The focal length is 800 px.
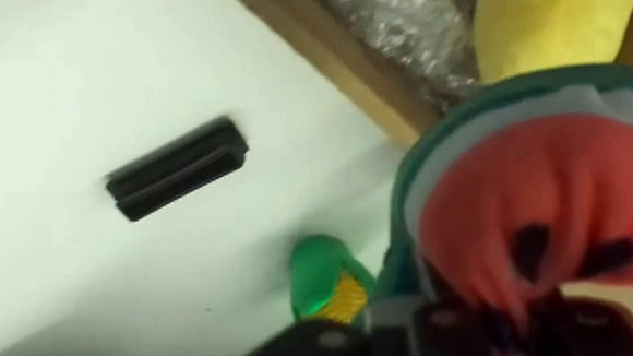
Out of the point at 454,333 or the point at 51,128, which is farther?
the point at 51,128

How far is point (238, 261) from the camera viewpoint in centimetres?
44.2

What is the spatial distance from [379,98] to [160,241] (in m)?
0.205

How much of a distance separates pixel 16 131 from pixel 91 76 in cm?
4.4

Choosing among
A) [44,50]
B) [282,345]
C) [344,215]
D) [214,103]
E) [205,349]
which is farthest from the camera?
[205,349]

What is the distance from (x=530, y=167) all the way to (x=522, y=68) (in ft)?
0.434

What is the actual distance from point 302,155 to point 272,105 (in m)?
0.035

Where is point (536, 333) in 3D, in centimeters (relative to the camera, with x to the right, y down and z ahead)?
(3.7, 2.6, 13.5)

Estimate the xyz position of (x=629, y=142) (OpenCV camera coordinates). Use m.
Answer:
(0.055, -0.006, 0.140)

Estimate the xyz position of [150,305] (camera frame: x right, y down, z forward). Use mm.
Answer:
(-93, 71, 448)

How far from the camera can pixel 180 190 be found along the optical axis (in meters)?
0.384

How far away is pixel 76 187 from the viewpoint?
39.0 centimetres

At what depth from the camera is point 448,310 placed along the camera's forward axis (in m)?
0.131

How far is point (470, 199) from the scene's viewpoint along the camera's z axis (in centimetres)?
14.4

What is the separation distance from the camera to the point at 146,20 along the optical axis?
0.345 m

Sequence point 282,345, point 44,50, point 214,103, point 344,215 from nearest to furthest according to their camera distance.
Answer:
1. point 282,345
2. point 44,50
3. point 214,103
4. point 344,215

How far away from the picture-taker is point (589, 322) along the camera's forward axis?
126 mm

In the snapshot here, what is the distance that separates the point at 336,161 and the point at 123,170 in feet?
0.350

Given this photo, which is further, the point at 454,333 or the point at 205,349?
the point at 205,349

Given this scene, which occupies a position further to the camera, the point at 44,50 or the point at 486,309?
the point at 44,50

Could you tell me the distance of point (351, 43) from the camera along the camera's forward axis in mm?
272

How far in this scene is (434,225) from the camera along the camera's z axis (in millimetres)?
146
